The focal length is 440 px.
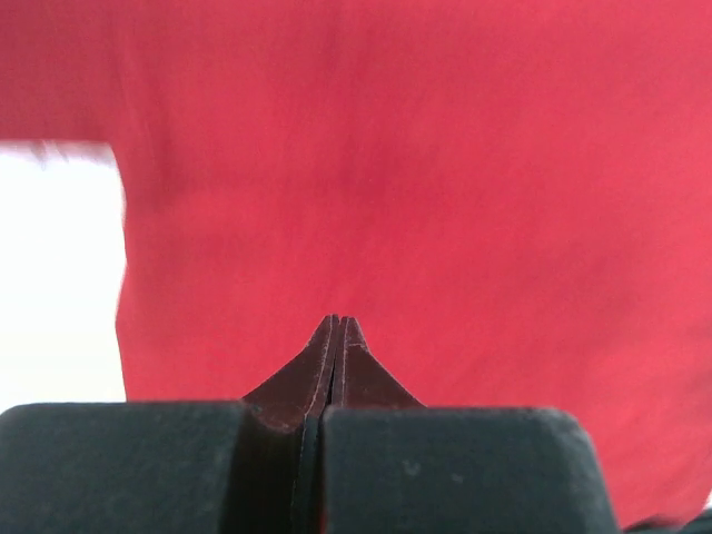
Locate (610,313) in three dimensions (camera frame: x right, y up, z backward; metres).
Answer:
(0.164, -0.027, -0.282)

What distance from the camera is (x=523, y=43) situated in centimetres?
19.4

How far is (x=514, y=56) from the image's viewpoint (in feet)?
0.644

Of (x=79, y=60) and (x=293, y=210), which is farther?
(x=293, y=210)

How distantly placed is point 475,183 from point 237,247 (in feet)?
0.404

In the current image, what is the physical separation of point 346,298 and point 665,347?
0.787ft

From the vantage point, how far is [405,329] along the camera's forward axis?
255 millimetres

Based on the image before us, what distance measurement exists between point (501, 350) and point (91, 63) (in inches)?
10.18

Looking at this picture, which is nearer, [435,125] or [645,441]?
[435,125]

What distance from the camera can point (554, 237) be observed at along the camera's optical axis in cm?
24.6

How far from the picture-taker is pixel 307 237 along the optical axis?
0.712 feet

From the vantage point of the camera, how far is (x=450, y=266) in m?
0.241

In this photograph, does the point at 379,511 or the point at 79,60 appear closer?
the point at 379,511

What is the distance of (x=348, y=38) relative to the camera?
0.180 m

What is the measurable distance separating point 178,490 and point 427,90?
0.647 feet

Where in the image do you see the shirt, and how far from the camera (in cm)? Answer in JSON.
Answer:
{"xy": [389, 223], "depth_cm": 22.2}

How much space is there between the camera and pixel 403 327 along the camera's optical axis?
0.254 metres

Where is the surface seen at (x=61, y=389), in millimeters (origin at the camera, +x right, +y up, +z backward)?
(-160, -63, -232)
